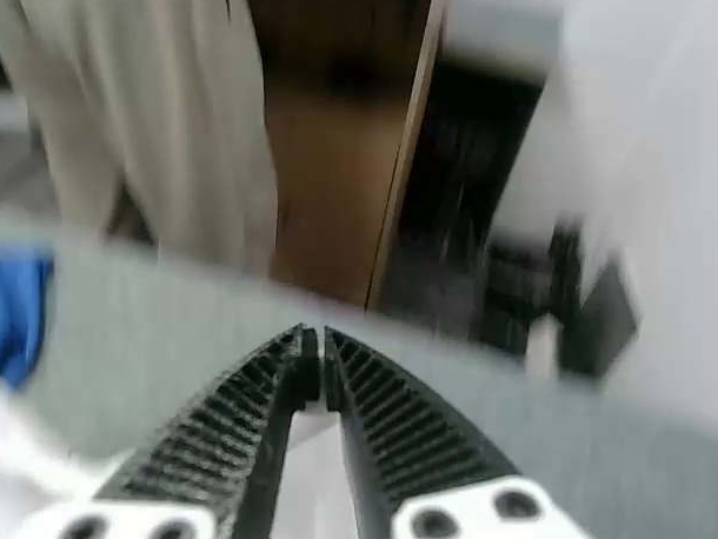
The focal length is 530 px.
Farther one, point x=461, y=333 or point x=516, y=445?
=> Point x=461, y=333.
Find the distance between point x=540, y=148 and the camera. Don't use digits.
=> One hundred twenty-eight centimetres.
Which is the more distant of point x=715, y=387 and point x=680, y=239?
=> Point x=680, y=239.
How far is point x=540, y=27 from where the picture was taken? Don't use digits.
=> One hundred thirteen centimetres.
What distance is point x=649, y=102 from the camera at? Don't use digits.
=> One hundred ten centimetres.
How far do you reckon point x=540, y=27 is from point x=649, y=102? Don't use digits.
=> Twenty-seven centimetres.
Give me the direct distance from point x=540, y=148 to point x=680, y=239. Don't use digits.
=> Forty-three centimetres.
